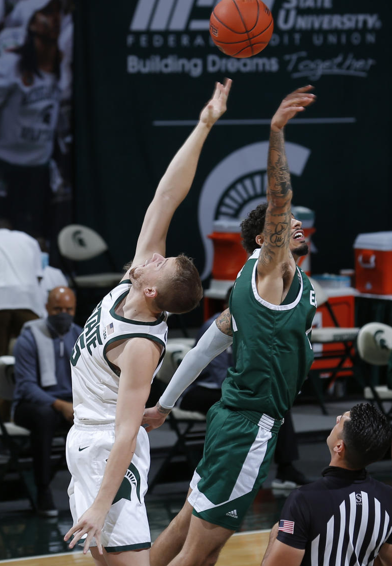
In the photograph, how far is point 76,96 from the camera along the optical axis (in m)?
23.1

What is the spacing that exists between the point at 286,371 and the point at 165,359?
706 centimetres

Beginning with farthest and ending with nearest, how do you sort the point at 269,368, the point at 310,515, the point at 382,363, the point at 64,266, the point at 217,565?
1. the point at 64,266
2. the point at 382,363
3. the point at 217,565
4. the point at 269,368
5. the point at 310,515

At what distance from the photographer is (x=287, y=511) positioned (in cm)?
652

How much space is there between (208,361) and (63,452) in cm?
562

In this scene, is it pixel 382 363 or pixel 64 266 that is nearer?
pixel 382 363

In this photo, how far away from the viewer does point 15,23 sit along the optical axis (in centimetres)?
2248

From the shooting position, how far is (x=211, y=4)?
23.8m

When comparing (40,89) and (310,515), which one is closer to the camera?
(310,515)

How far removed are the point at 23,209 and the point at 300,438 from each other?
6414 millimetres

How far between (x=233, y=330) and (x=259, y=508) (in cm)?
586

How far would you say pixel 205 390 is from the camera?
48.3 feet

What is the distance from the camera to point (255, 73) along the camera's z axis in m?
24.4

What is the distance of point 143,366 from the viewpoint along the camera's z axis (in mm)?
6889

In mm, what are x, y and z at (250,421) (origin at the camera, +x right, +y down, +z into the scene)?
(198, 508, 8074)

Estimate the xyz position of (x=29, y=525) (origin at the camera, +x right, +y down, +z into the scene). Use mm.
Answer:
(-997, 1453, 13203)

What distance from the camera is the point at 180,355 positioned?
1500cm

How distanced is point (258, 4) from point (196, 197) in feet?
47.7

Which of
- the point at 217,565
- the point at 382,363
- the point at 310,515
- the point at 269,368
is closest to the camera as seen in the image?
the point at 310,515

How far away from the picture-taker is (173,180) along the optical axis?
322 inches

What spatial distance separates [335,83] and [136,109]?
8.35ft

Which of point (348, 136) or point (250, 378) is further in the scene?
point (348, 136)

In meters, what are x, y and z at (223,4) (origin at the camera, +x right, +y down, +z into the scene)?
(0.12, -1.21, 9.56)
